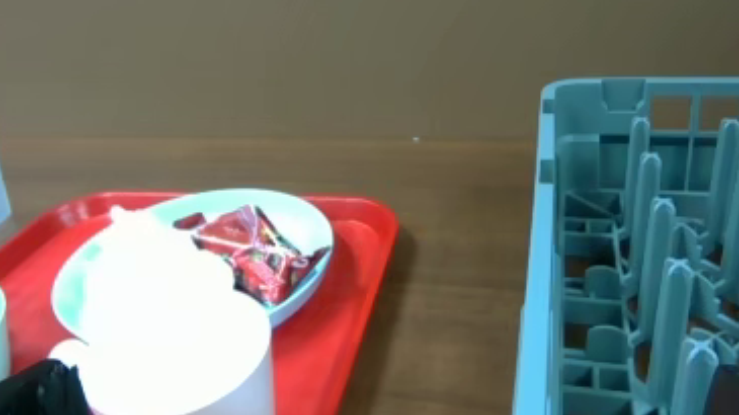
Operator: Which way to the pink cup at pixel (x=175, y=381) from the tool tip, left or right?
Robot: Left
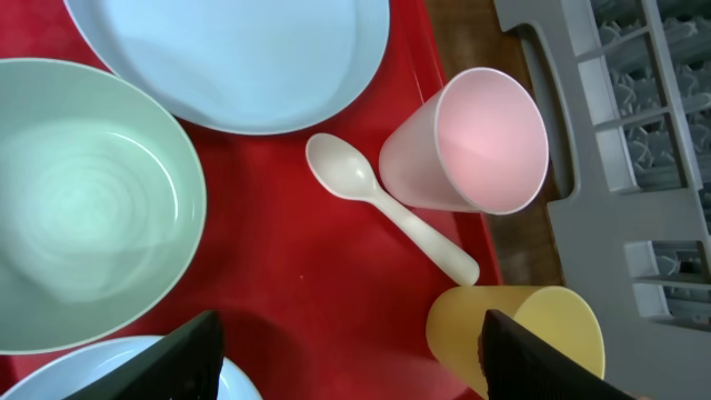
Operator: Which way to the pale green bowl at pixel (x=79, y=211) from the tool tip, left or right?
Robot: Left
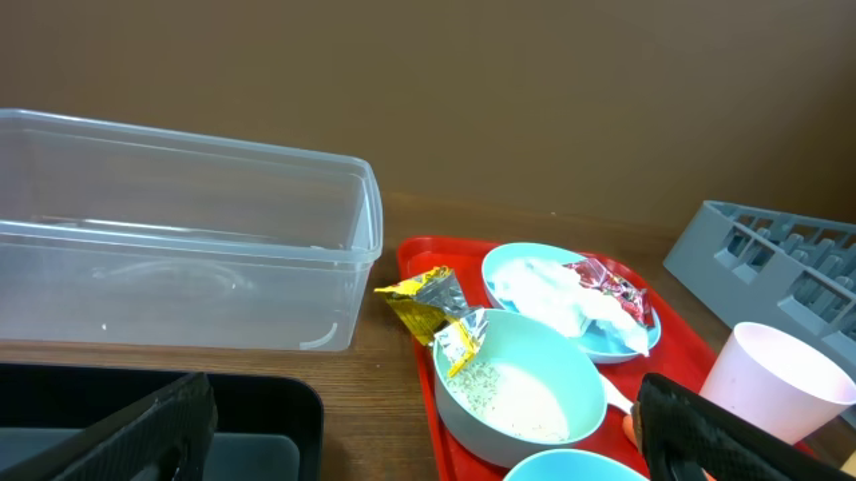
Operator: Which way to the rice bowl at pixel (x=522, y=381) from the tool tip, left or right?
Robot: Right
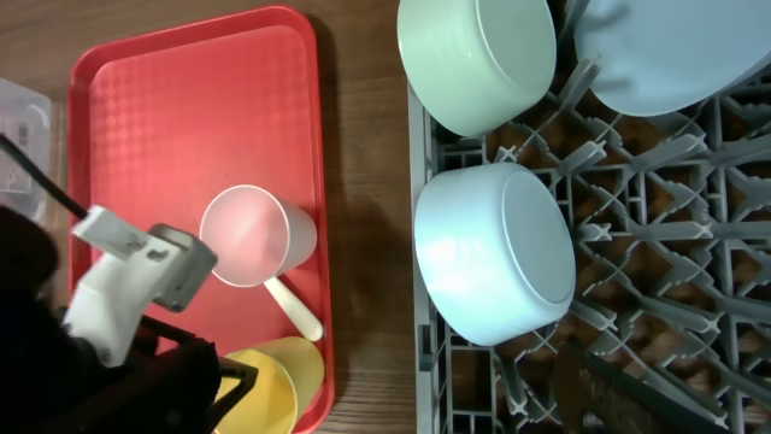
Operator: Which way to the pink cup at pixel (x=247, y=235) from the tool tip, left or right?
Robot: Left
